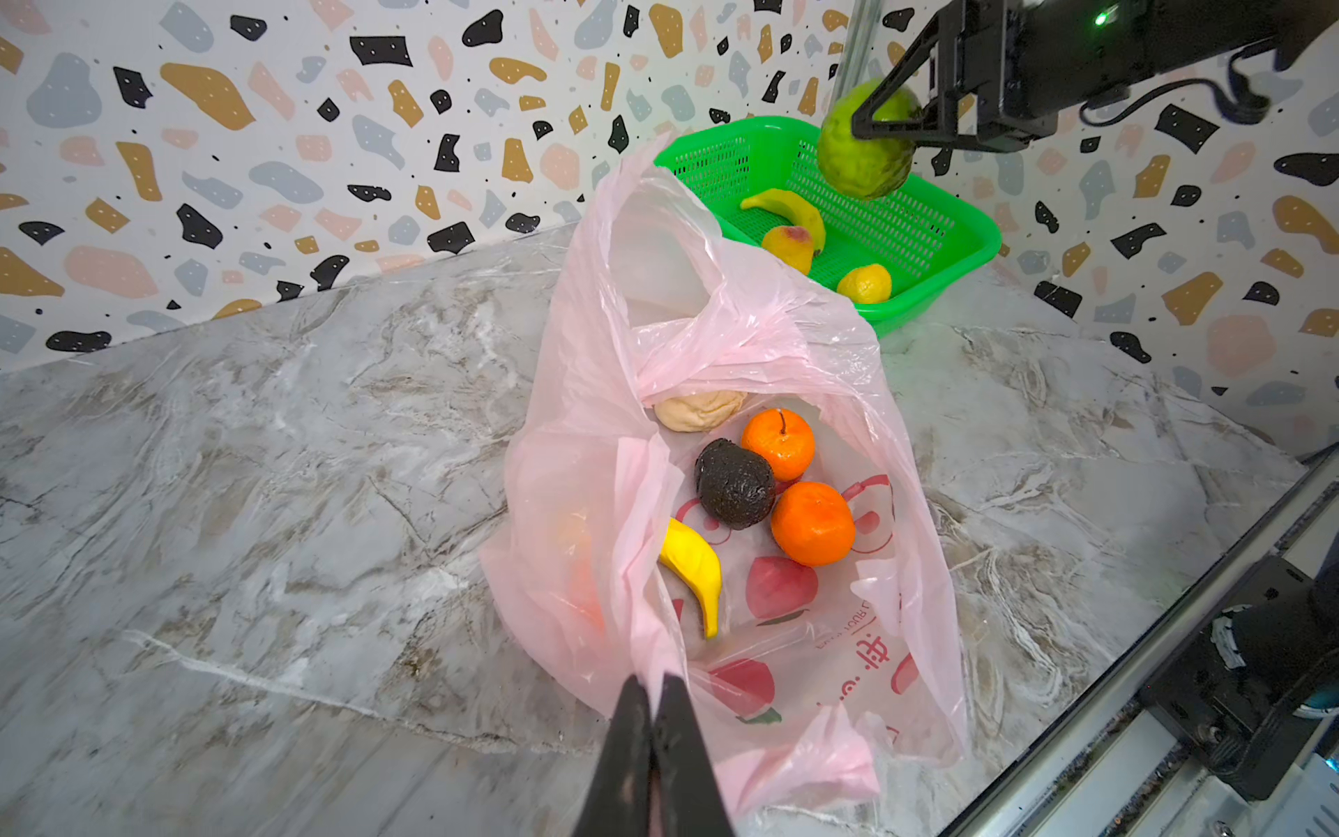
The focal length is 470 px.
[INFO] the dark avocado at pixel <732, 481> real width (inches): 2.7
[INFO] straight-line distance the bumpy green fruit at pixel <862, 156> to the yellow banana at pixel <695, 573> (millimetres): 320
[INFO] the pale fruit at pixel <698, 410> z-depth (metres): 0.395
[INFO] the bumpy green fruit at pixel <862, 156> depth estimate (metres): 0.357
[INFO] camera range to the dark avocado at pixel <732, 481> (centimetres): 36.1
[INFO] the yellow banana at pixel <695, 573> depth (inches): 13.7
